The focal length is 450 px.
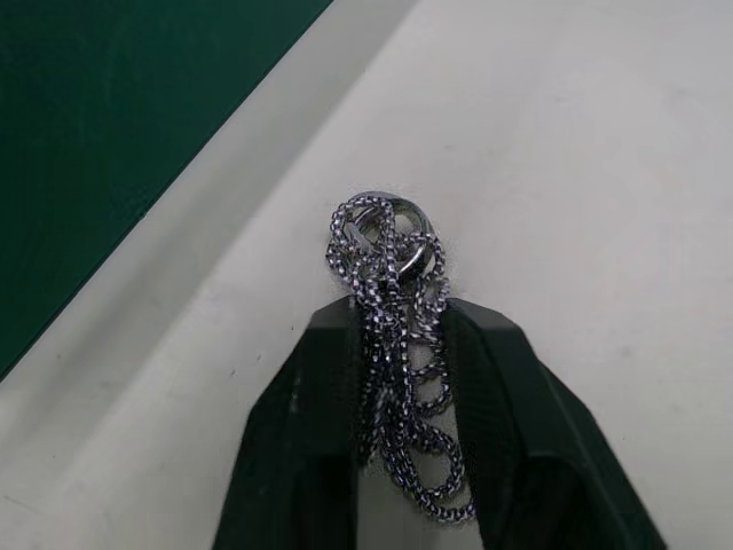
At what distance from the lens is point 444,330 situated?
94 mm

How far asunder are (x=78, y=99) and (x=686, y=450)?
0.465 feet

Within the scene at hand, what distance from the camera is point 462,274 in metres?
0.111

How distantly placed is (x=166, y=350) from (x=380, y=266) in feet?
0.178

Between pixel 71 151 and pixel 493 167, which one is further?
pixel 493 167

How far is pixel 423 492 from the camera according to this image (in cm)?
8.9

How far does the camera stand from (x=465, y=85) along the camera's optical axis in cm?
14.1

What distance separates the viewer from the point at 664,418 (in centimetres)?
9.7

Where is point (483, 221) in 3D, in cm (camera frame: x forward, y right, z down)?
(11.8, 3.1, -1.3)

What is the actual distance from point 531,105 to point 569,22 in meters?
0.043

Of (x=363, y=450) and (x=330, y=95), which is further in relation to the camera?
(x=330, y=95)

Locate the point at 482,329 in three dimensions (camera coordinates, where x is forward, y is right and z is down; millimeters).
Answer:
(77, 20, 10)

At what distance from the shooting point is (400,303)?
102 mm

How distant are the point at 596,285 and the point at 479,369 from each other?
54mm

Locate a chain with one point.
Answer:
(394, 343)

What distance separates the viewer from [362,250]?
0.109m

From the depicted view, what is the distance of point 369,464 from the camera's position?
3.58 inches

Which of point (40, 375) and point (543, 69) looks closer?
point (40, 375)
